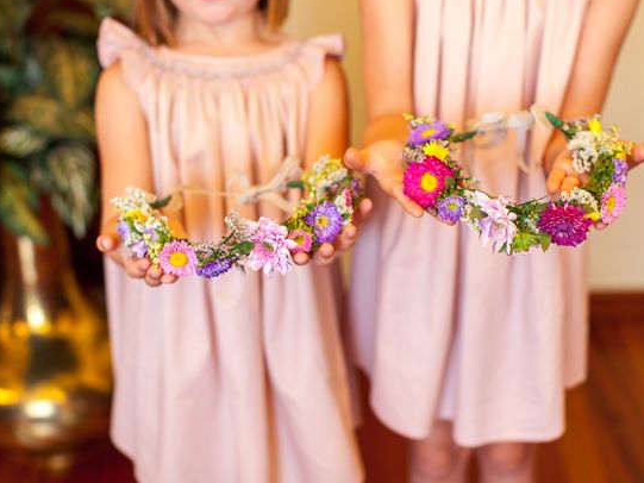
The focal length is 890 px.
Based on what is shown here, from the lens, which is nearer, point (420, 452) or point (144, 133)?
point (144, 133)

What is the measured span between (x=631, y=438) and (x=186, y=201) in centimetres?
127

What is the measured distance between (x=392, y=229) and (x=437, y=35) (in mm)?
298

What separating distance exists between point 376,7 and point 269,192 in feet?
1.01

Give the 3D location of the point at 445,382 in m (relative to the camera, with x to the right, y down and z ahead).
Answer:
(0.20, 0.23, 1.45)

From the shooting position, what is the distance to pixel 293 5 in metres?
2.05

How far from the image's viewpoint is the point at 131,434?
1504mm

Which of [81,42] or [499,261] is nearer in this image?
[499,261]

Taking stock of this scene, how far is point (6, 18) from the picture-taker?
160 centimetres

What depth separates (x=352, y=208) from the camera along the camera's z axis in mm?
1162

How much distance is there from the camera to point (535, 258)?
4.31 ft

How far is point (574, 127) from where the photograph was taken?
3.82 ft

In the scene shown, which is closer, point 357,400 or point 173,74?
point 173,74

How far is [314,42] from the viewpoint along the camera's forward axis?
1.35 metres

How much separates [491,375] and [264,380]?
353 millimetres

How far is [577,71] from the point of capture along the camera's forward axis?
1.29 metres

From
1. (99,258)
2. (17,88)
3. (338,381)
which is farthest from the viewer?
(99,258)

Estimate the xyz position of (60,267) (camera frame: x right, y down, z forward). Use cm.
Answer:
(-56, 6, 194)

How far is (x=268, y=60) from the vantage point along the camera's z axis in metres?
1.32

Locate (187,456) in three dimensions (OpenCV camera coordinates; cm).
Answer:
(-21, 33, 138)

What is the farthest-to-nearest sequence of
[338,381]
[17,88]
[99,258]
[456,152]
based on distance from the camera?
[99,258]
[17,88]
[338,381]
[456,152]

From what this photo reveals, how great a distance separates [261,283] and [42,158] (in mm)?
616

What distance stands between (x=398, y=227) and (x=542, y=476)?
862mm
